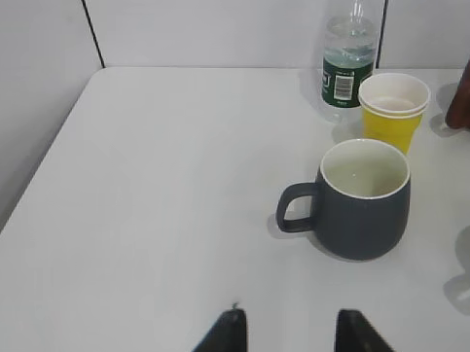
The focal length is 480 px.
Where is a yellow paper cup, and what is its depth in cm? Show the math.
Location: (393, 99)
Edge pixels: (359, 95), (420, 119)
Apparent span = sqrt((420 - 359)^2 + (119 - 95)^2) = 66 px
True span: about 6.7 cm
Depth = focal length * true span / apparent span = 480 * 6.7 / 66 = 48.7 cm
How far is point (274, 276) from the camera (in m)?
0.425
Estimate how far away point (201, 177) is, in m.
0.517
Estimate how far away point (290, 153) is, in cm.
54.4
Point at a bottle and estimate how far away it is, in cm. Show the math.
Location: (350, 44)
Edge pixels: (323, 58), (372, 61)
Apparent span = sqrt((372 - 323)^2 + (61 - 58)^2) = 49 px
True span: about 5.5 cm
Depth = focal length * true span / apparent span = 480 * 5.5 / 49 = 53.9 cm
